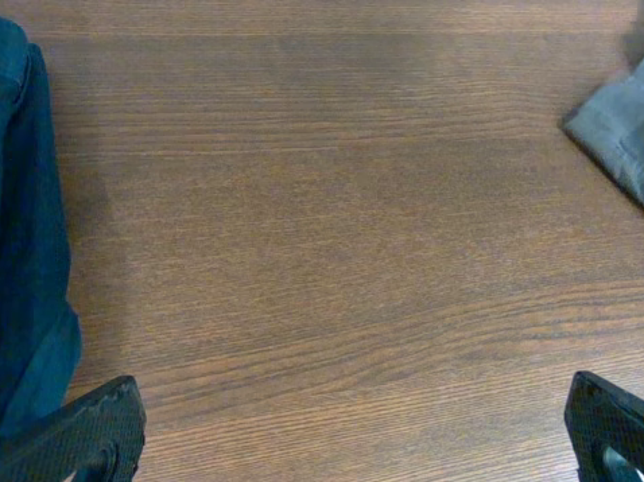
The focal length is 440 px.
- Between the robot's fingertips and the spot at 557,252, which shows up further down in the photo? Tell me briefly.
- In the photo, the robot's fingertips appear further down.
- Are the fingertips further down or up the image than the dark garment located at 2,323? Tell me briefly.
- In the image, the fingertips appear further down.
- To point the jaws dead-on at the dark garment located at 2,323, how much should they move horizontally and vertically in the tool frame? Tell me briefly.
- Go 181 mm to the left and 62 mm down.
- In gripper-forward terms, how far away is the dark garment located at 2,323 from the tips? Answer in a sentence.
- To be level with the dark garment located at 2,323, the gripper must still advance 109 mm.
